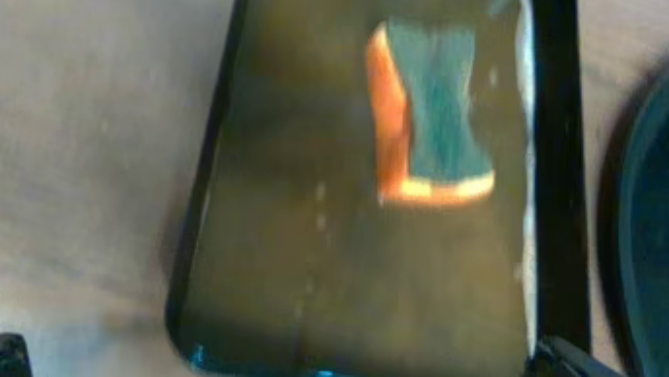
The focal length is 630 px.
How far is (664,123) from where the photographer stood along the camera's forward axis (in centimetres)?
38.8

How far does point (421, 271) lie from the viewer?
0.322 meters

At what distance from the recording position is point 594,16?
41.1cm

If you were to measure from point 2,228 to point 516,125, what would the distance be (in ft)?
0.895

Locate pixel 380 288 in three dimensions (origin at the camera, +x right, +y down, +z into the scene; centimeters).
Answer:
(2.1, 4.8, 31.4)

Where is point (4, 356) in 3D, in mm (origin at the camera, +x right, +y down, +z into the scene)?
(-47, 24, 87)

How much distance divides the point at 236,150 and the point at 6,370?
0.231 m

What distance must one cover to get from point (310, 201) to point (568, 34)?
0.173m

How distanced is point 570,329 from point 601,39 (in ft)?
0.644

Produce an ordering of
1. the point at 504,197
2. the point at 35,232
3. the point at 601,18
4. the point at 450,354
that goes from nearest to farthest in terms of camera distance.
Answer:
the point at 35,232 < the point at 450,354 < the point at 504,197 < the point at 601,18

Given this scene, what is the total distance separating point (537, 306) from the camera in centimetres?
33.1

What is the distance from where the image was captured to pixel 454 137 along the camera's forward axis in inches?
12.40

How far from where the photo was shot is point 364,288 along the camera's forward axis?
1.022 feet

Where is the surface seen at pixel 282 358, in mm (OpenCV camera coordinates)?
(-24, 77, 291)

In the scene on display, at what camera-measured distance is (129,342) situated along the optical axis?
0.278 meters

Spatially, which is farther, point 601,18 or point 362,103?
point 601,18

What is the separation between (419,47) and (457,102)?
3.8 cm

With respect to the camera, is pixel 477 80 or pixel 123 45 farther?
pixel 477 80

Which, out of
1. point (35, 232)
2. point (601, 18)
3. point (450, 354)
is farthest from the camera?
point (601, 18)

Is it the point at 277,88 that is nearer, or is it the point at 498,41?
the point at 277,88

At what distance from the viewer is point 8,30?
306 millimetres

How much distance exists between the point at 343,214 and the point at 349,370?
2.91 inches

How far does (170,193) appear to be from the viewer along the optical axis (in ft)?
0.995
